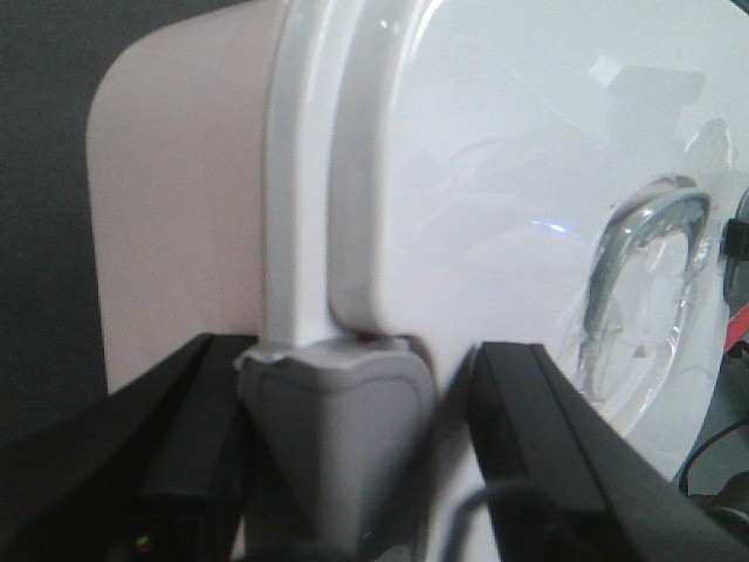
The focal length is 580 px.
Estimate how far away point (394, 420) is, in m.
0.09
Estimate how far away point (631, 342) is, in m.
0.18
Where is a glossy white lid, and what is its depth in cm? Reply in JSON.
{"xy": [503, 176], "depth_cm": 10.8}
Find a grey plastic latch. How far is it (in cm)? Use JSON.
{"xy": [334, 446], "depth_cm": 8.4}
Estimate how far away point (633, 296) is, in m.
0.17
